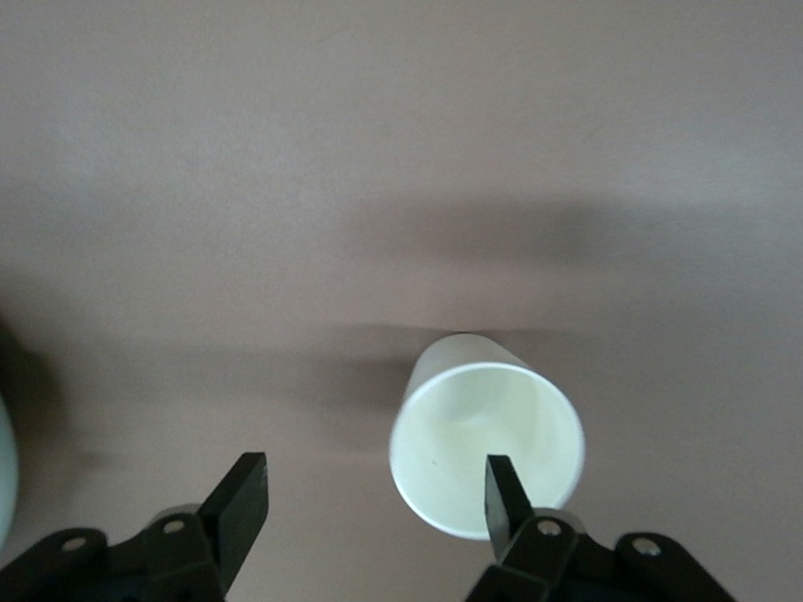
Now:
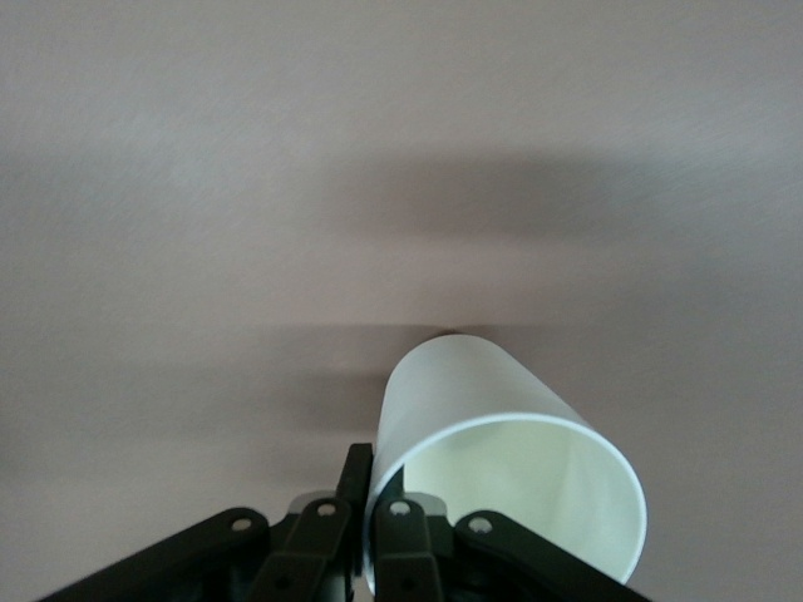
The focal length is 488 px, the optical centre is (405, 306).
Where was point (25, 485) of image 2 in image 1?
[162, 438]
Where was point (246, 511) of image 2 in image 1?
on the gripper
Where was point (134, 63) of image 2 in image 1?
[283, 115]
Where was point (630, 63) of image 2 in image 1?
[650, 123]
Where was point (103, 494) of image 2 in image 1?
[222, 448]
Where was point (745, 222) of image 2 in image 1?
[739, 244]
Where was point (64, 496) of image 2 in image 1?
[191, 448]
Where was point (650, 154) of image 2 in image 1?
[665, 191]
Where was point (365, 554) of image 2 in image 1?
on the gripper
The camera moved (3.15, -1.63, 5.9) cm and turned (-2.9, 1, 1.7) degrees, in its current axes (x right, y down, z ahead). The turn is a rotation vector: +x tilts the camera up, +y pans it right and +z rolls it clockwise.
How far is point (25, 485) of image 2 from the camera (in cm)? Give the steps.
Same point in image 1: (162, 438)
Lens distortion: small
Without the rotation = (162, 438) rotated by (2.9, -1, -1.7) degrees = (158, 420)
Parallax in x = 158 − 25 = 133 px
Pixels from centre = 158 − 405 = -247 px
Depth = (focal length × move right − pixels from centre × move ahead) ÷ parallax = (488 × 3.15 − (-247) × 5.9) ÷ 133 = (1537.2 − (-1457.3)) ÷ 133 = 2994.5 ÷ 133 = 22.5 cm
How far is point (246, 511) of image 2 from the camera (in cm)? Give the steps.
Same point in image 1: it moves with the camera, so can't triangulate
Depth ≈ 11.4 cm
